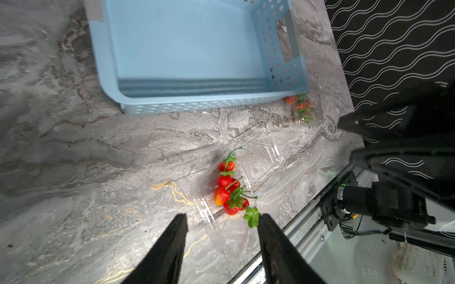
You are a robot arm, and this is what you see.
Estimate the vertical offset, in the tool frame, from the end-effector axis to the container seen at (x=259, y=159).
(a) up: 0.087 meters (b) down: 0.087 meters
b
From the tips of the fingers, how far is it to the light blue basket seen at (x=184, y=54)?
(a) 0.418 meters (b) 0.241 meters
b
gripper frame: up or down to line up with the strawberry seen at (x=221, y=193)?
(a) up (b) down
b
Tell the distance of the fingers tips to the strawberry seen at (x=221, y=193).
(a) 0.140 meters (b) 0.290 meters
a
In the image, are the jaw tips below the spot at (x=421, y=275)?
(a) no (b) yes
a
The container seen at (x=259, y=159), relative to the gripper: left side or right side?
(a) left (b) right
b
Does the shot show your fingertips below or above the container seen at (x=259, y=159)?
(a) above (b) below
b
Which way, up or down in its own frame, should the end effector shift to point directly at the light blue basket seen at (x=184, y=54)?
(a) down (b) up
b
